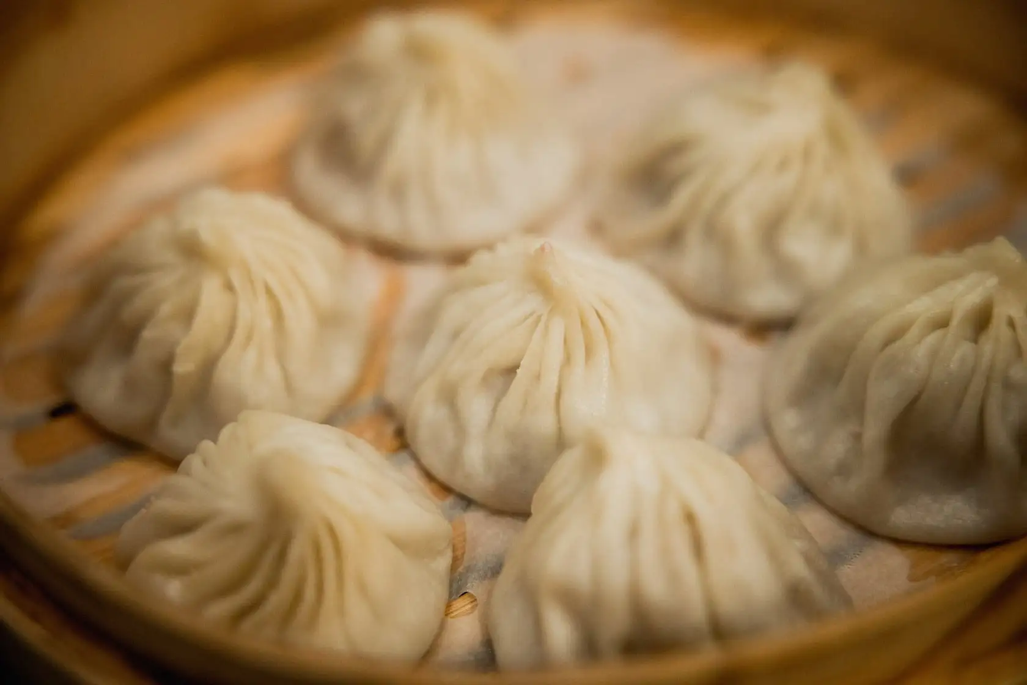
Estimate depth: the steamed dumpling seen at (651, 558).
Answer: Approximately 218 mm.
